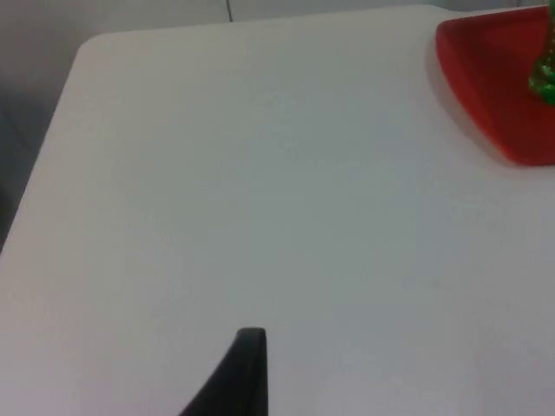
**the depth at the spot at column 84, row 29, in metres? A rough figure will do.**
Roughly 0.75 m from the viewpoint.

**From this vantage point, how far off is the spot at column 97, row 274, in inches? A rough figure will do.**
Around 19 in.

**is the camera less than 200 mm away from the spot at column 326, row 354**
no

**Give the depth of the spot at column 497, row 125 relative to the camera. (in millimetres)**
I'd say 547 mm.

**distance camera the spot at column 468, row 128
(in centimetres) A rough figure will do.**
About 57 cm from the camera.

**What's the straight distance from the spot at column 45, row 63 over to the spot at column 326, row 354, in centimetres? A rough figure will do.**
Somewhere around 63 cm.

